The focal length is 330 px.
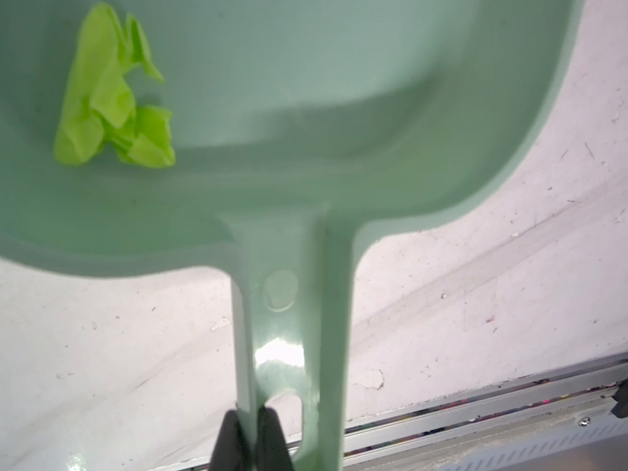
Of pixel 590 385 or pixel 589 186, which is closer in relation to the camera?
pixel 589 186

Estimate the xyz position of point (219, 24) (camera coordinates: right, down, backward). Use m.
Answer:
(-0.026, -0.054, -0.088)

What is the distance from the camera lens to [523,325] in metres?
0.226

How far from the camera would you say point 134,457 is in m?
0.169

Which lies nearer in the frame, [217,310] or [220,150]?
[220,150]

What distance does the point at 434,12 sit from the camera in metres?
0.102

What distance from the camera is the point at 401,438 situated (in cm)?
26.2

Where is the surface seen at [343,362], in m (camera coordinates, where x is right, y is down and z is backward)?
(0.007, 0.030, -0.084)

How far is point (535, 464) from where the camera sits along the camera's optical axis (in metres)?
0.361

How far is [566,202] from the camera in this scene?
18.2cm

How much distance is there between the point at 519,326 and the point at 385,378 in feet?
0.286

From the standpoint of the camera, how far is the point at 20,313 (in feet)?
0.352

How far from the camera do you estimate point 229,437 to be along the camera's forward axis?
72 mm

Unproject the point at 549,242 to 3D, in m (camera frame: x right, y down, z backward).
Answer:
(0.116, 0.004, -0.193)

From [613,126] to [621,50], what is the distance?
0.031m

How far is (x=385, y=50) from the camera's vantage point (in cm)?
10.5

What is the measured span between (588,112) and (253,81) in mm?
141

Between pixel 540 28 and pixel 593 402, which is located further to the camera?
pixel 593 402

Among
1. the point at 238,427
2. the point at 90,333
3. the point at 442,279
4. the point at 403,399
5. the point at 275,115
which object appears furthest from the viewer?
the point at 403,399

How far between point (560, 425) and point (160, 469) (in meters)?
0.332

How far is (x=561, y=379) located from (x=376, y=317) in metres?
0.194

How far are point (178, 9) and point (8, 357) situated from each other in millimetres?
141

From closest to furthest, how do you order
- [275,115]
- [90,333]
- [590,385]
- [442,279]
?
[275,115], [90,333], [442,279], [590,385]
